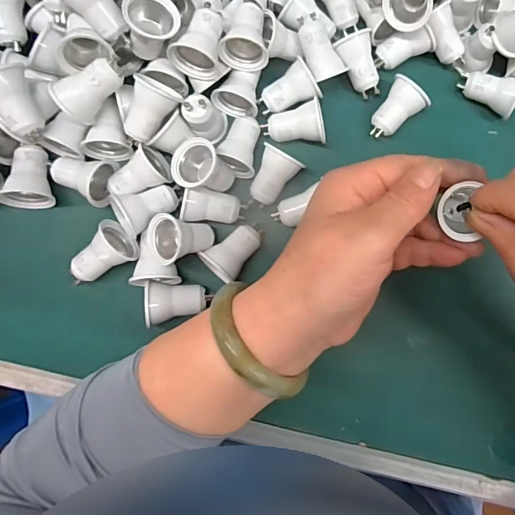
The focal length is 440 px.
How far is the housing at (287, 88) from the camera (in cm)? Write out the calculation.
Endpoints: (265, 108), (312, 75)
Actual size: about 4.3 cm
Size in pixels = sqrt((312 - 265)^2 + (108 - 75)^2) = 57 px
Depth = focal length * actual size / size in pixels = 440 * 4.3 / 57 = 33.2 cm
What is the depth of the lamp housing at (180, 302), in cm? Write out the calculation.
Endpoints: (143, 305), (207, 305)
Actual size: about 4.5 cm
Size in pixels = 207 - 143 = 64 px
Depth = focal length * actual size / size in pixels = 440 * 4.5 / 64 = 30.9 cm
